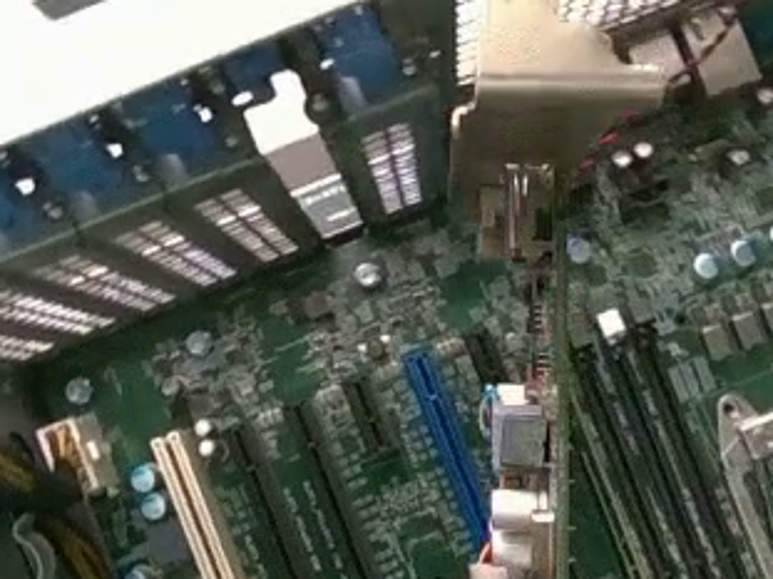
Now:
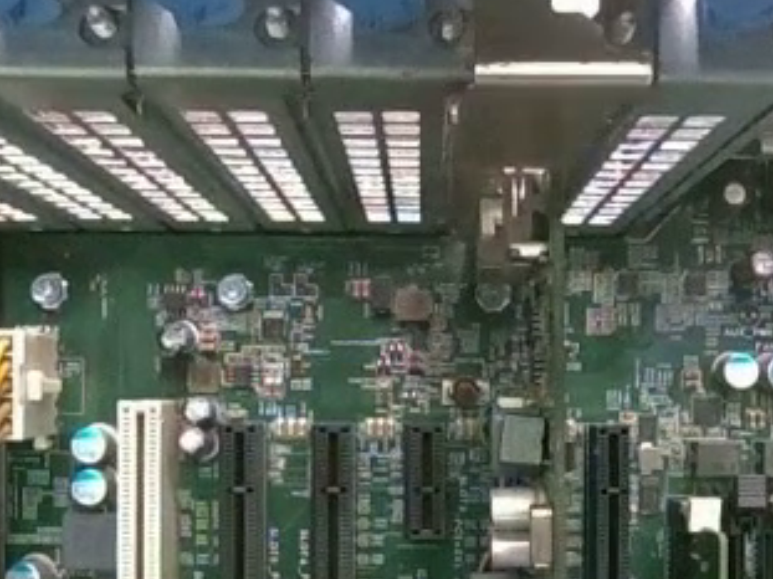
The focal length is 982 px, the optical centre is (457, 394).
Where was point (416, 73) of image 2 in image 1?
[225, 170]
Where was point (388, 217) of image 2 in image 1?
[276, 255]
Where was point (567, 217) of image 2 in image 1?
[389, 207]
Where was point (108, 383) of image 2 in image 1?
[139, 436]
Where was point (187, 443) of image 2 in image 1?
[205, 450]
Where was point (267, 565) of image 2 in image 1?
[290, 514]
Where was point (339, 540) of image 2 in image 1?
[330, 477]
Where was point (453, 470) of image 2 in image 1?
[388, 403]
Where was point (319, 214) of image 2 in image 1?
[232, 271]
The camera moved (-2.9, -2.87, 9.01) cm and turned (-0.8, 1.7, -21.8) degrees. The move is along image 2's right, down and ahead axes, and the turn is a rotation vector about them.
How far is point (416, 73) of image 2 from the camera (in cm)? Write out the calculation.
Match in image 1: (225, 170)
Lens distortion: small
With the camera's turn undone = (225, 170) rotated by (0.8, -1.7, 21.8) degrees = (297, 78)
Parallax in x = 297 - 416 = -119 px
Pixels from centre = 297 - 457 = -160 px
Depth = (focal length * move right - pixels from centre * move ahead) / parallax = (982 * (-2.9) - (-160) * 9.01) / (-119) = (-2847.8 - (-1441.6)) / (-119) = -1406.2 / (-119) = 11.8 cm
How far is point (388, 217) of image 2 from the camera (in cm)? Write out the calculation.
Match in image 1: (276, 255)
Lens distortion: small
With the camera's turn undone = (276, 255) rotated by (0.8, -1.7, 21.8) degrees = (314, 177)
Parallax in x = 314 - 388 = -74 px
Pixels from centre = 314 - 457 = -143 px
Depth = (focal length * move right - pixels from centre * move ahead) / parallax = (982 * (-2.9) - (-143) * 9.01) / (-74) = (-2847.8 - (-1288.43)) / (-74) = -1559.37 / (-74) = 21.1 cm
